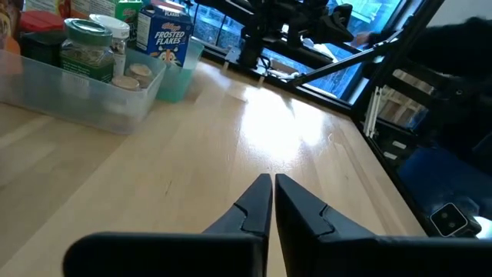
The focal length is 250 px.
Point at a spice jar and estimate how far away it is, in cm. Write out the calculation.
Pixel: (86, 53)
Edge pixels: (85, 74), (91, 22)
Size in pixels = √((91 − 85)² + (74 − 22)²) = 52 px
True size ≈ 5.8 cm
Distance = focal length × true size / size in pixels = 250 × 5.8 / 52 = 27.9 cm
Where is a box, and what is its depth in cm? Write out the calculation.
Pixel: (164, 31)
Edge pixels: (138, 24), (189, 38)
Size in pixels = √((189 − 138)² + (38 − 24)²) = 53 px
True size ≈ 8.3 cm
Distance = focal length × true size / size in pixels = 250 × 8.3 / 53 = 39.2 cm
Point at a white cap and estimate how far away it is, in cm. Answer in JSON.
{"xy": [118, 27], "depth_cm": 30.0}
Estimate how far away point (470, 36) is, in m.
0.627
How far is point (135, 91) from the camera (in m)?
0.276
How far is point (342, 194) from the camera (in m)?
0.393
